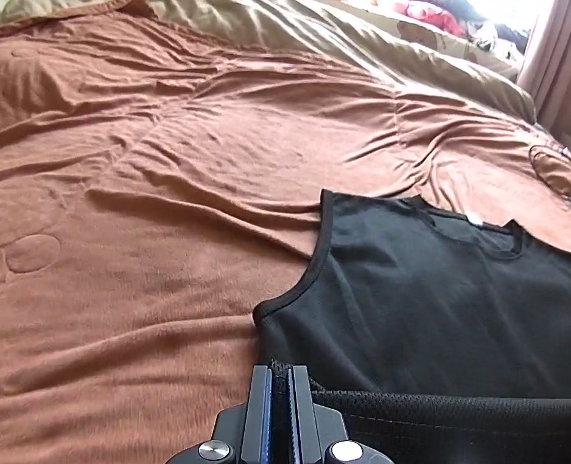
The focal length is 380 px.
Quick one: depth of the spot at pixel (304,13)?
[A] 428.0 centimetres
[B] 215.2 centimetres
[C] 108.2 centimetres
C
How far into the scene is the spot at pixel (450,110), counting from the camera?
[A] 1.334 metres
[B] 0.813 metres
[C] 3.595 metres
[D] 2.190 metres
B
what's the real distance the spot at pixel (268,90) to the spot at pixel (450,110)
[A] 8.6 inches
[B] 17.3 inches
B
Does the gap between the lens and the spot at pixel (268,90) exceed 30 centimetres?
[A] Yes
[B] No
A
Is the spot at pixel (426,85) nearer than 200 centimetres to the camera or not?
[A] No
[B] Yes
B
